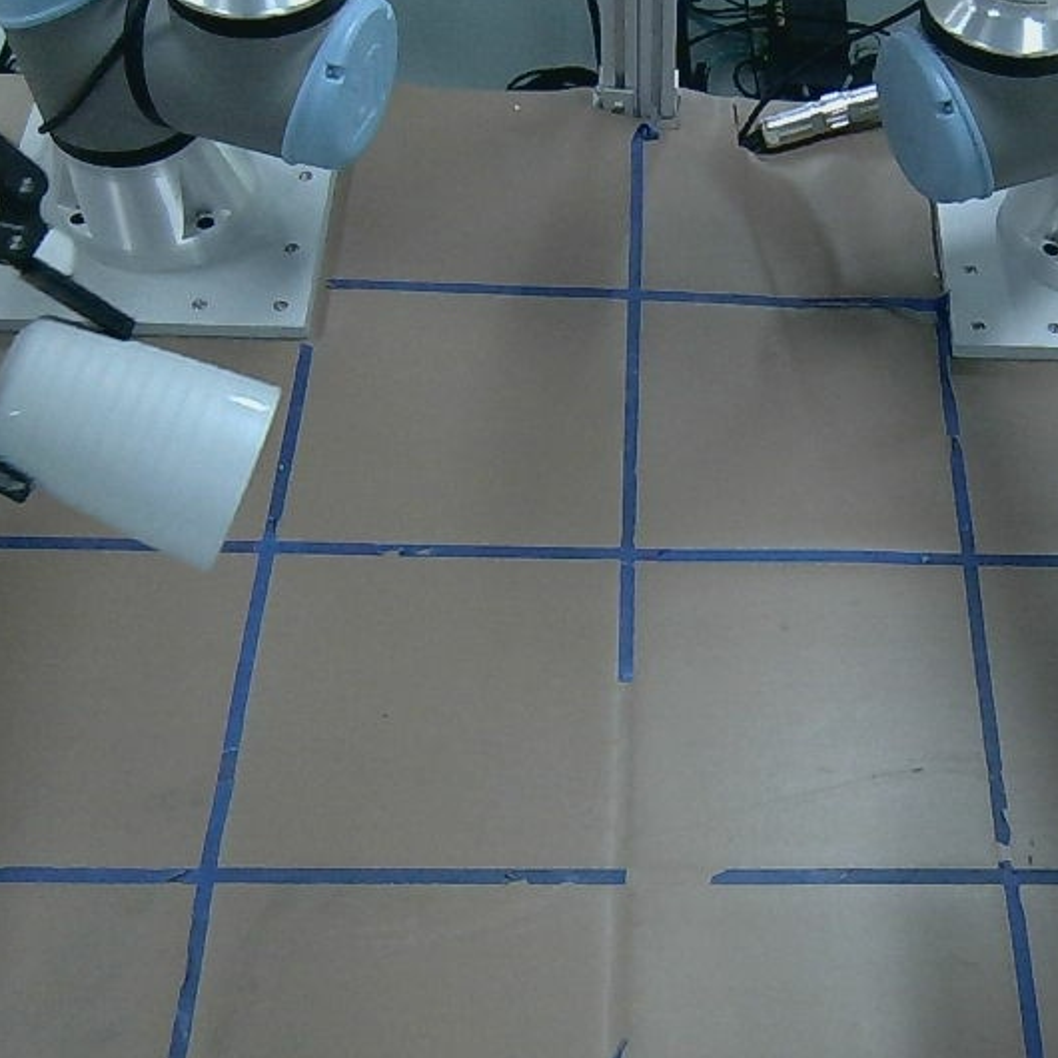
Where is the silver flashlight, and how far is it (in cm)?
(833, 110), 118.0 cm
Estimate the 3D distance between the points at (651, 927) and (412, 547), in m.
0.322
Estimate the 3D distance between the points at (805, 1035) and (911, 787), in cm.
17.8
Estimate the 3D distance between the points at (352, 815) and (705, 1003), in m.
0.249
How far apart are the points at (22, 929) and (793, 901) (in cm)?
45.7
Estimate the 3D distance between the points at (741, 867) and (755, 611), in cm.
18.5
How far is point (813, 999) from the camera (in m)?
0.821
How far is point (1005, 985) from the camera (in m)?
0.829
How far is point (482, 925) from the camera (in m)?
0.832
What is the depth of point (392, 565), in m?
0.953
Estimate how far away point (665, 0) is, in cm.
111.4
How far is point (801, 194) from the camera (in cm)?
114.3
